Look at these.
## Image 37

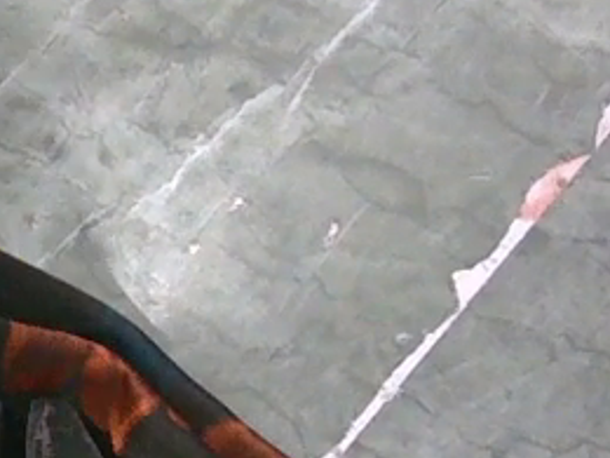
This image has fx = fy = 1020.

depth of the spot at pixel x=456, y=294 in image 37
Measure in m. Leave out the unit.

0.143

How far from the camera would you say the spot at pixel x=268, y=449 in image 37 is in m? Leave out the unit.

0.146

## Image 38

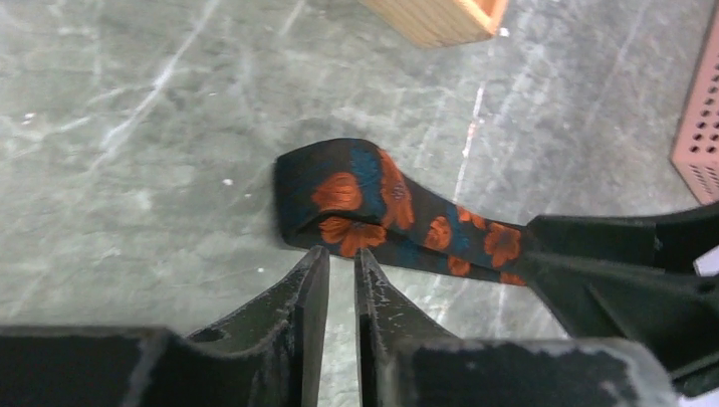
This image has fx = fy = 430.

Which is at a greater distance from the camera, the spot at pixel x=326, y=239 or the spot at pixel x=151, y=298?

spot at pixel x=326, y=239

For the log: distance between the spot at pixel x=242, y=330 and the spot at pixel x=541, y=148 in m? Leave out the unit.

0.310

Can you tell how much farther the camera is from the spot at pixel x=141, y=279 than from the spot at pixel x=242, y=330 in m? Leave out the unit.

0.090

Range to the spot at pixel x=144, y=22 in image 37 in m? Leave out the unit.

0.146

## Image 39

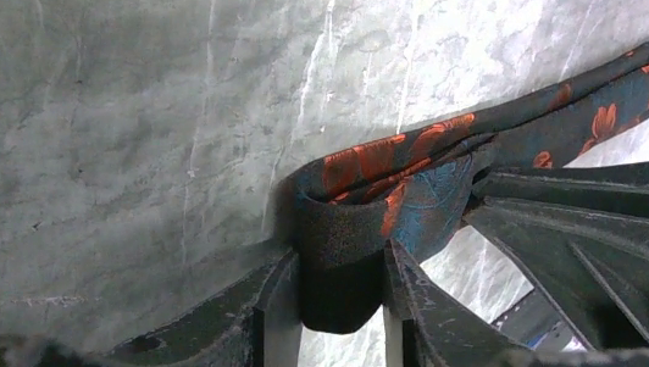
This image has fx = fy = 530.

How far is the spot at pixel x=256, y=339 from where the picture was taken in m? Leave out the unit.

0.088

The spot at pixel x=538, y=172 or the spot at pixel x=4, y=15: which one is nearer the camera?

spot at pixel x=4, y=15

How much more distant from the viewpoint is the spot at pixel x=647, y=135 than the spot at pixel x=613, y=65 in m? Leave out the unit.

0.123

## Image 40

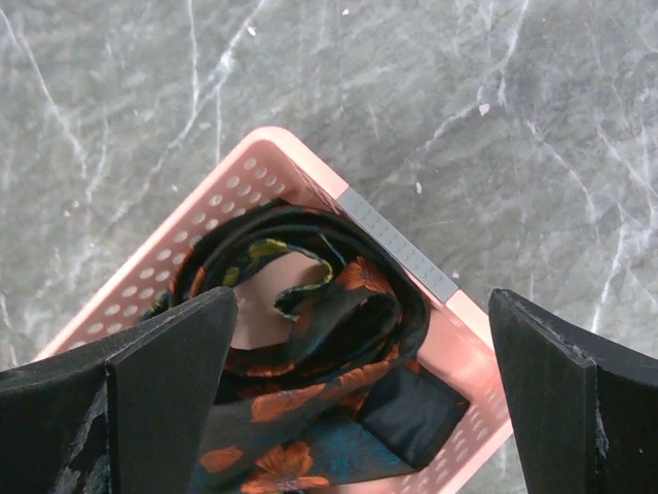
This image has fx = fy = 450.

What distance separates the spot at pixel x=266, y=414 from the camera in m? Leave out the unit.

0.227

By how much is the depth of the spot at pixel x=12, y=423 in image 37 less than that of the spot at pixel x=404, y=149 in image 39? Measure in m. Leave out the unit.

0.035

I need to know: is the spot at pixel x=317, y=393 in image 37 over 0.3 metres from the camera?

No

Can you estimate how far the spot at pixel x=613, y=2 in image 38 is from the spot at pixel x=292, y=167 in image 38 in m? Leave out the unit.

0.345

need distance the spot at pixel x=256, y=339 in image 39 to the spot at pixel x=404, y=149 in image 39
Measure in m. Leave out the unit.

0.094

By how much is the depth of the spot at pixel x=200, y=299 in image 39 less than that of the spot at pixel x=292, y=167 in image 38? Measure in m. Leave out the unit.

0.053

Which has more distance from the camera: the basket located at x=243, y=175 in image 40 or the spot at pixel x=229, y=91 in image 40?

spot at pixel x=229, y=91 in image 40

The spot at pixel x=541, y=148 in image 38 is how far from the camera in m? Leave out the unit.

0.335

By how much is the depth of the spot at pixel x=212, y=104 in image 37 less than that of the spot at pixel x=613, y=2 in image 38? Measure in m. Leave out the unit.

0.225

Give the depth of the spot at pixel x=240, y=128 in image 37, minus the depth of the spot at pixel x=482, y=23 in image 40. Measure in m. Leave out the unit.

-0.175

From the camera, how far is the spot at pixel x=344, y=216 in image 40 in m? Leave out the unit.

0.266

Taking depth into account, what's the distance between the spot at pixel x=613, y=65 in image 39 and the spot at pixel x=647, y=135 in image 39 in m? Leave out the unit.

0.160

